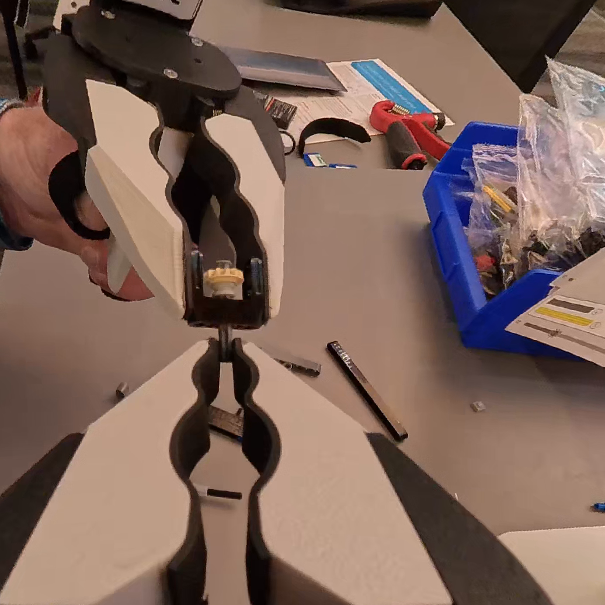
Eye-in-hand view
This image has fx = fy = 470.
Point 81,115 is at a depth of 6.4 inches.
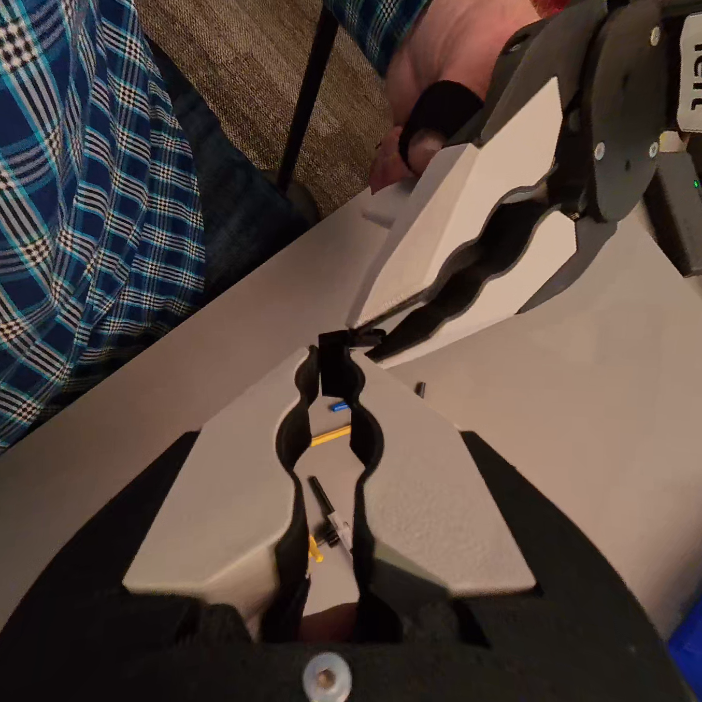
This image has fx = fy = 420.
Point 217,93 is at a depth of 44.0 inches.
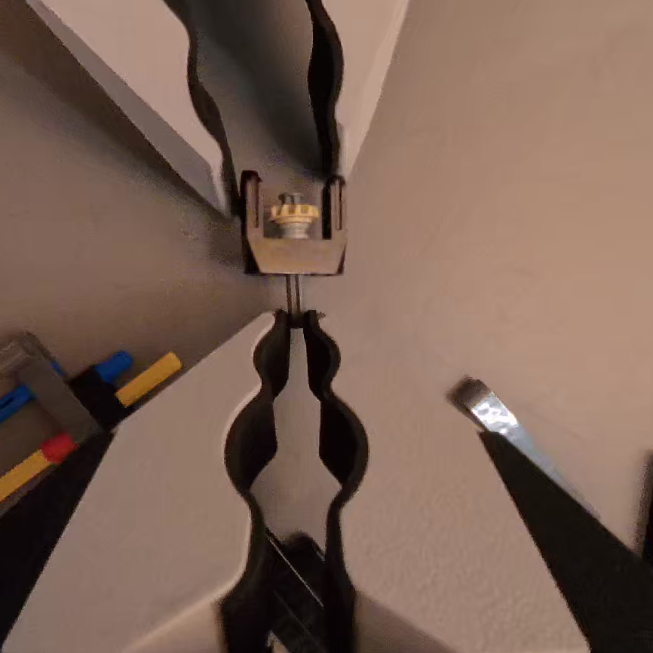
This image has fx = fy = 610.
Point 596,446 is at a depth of 7.0 inches.
